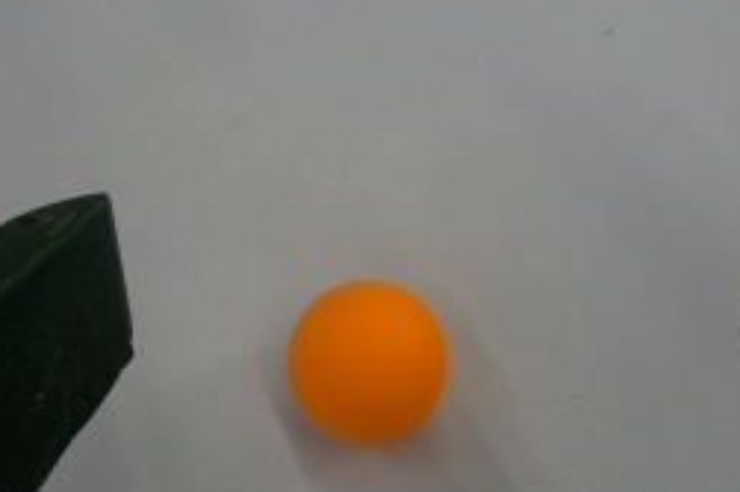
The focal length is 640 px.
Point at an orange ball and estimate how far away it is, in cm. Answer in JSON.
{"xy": [367, 360], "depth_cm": 14.9}
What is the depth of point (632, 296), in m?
0.194
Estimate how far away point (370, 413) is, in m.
0.150
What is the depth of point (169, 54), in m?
0.234
